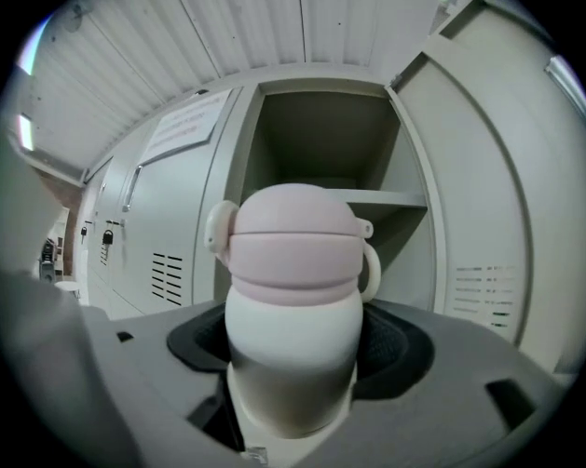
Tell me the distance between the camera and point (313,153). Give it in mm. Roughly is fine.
359 millimetres

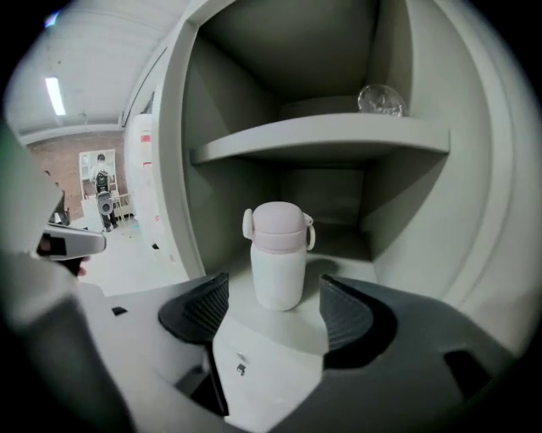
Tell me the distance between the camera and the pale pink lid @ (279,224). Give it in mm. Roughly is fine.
129 millimetres

